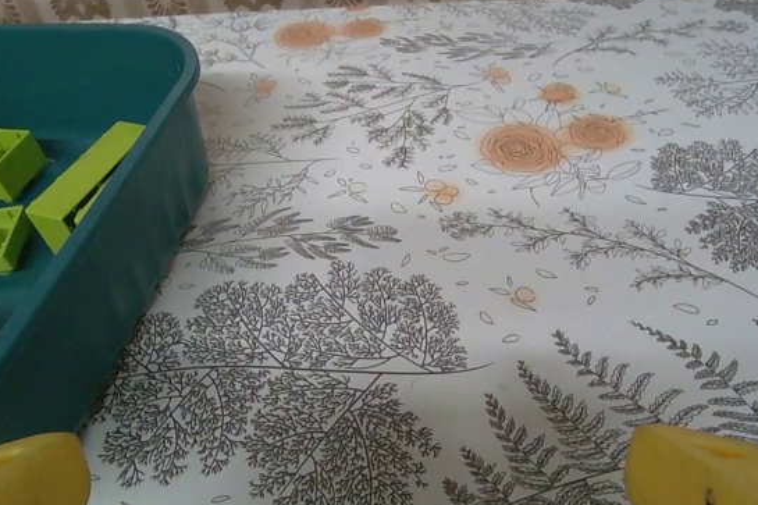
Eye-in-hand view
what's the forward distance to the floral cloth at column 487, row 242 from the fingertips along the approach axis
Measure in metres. 0.141 metres
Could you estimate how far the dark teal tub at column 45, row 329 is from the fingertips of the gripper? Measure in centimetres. 10.2 centimetres
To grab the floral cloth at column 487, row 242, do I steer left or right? right
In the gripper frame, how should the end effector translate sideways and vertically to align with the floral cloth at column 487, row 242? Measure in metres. 0.058 metres to the right, 0.024 metres down
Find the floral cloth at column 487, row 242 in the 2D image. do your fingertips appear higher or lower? lower
